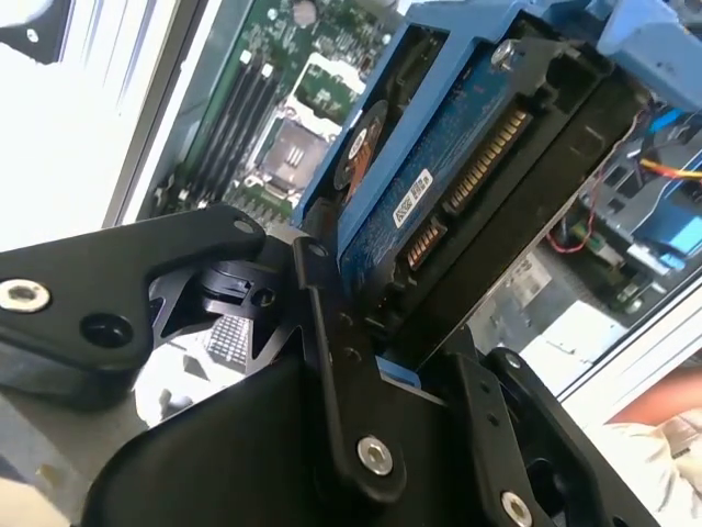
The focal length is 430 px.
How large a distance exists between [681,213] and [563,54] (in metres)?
0.337

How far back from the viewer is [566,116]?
0.080 meters

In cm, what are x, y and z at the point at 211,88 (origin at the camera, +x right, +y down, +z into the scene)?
(-12.8, -16.3, 39.2)

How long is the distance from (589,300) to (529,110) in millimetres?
334

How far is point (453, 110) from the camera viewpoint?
0.102 metres

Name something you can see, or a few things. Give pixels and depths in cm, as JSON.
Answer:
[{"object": "person", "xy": [658, 439], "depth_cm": 84.4}, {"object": "disk", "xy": [439, 187], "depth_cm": 9.5}]

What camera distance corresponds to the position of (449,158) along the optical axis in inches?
3.79

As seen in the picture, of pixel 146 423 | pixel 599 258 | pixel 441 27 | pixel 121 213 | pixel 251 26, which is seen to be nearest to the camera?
pixel 146 423

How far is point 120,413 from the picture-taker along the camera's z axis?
0.207 ft

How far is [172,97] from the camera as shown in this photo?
0.263 metres

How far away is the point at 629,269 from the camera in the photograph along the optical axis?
1.244 feet

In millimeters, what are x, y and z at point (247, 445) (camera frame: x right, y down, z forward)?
(-16, 26, 64)

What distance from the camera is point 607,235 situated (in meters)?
0.383

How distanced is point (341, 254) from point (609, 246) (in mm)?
361

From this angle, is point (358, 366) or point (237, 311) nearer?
point (358, 366)

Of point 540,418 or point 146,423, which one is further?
point 540,418

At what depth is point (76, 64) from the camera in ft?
1.339

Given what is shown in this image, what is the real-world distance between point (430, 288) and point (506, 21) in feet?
0.196
